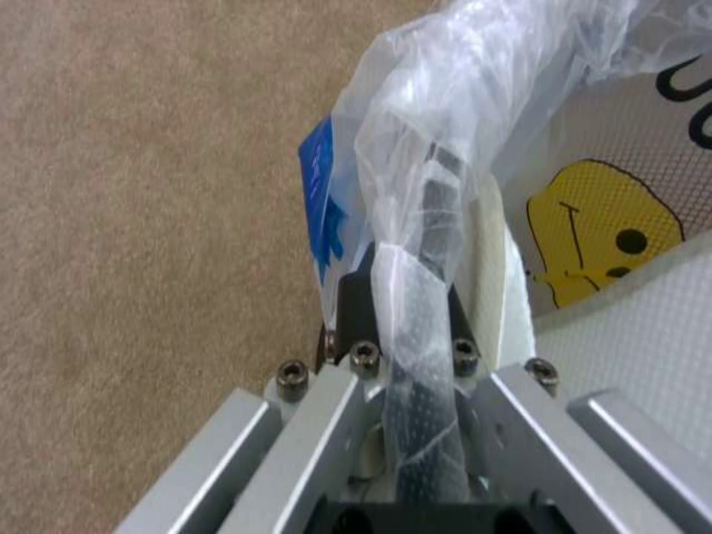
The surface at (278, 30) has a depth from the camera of 20.0 inches.
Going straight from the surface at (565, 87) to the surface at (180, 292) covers 14.3 inches.
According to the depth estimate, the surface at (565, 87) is 6.3 inches from the camera.
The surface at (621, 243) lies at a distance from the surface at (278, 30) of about 18.3 inches.
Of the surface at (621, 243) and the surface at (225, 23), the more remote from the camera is the surface at (225, 23).
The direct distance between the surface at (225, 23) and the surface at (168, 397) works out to 14.9 inches.
